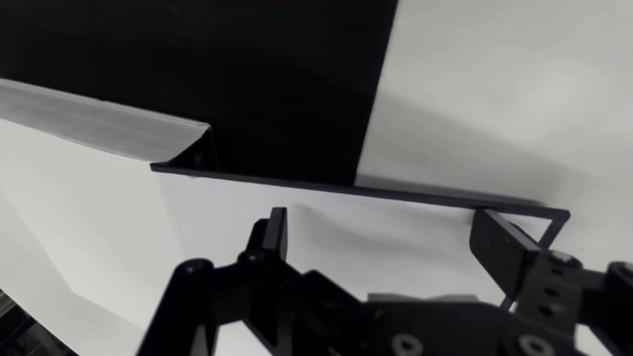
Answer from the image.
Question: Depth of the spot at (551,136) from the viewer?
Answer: 6.0 in.

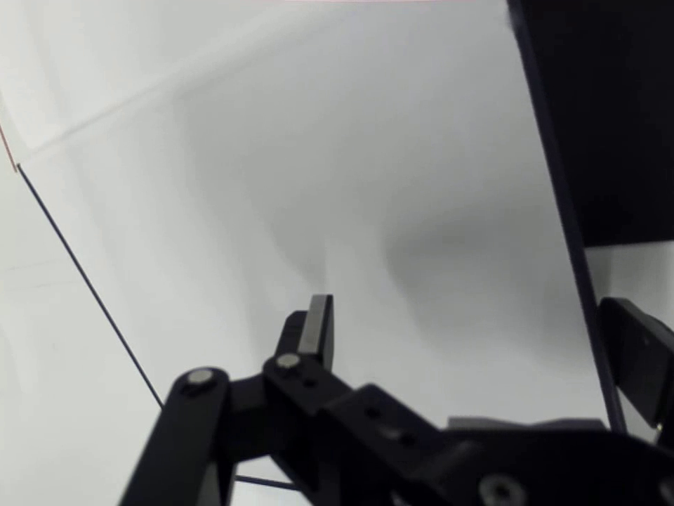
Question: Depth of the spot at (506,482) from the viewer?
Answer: 2.7 in.

